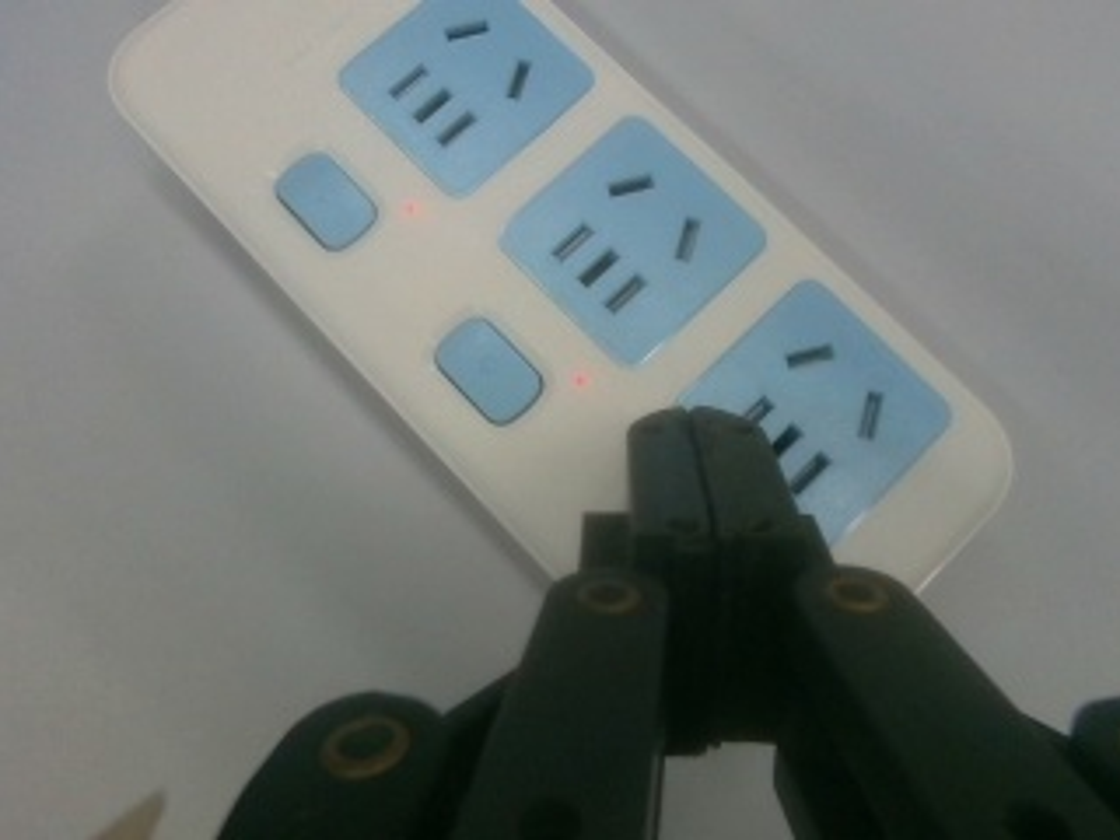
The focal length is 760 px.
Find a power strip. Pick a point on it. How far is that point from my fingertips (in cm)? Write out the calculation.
Where the fingertips would meet: at (681, 464), depth ≈ 11.2 cm
Power strip: at (558, 281), depth ≈ 12.9 cm
Ahead = object depth − fingertip depth = 12.9 − 11.2 = 1.7 cm
Right of the fingertips ≈ -2.0 cm
Down from the fingertips ≈ -3.0 cm
Distance = √(ahead² + right² + down²) = √(1.7² + (-2.0)² + (-3.0)²) = 4.0 cm
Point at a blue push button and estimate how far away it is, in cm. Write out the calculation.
Pixel: (484, 369)
Edge pixels: (451, 332), (528, 409)
Span in the image = √((528 − 451)² + (409 − 332)²) = 109 px
Real span ≈ 1.8 cm
Distance = focal length × real span ÷ span in the image = 760 × 1.8 ÷ 109 = 12.6 cm
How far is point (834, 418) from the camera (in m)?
0.126
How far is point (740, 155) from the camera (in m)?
0.166
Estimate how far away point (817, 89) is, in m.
0.169
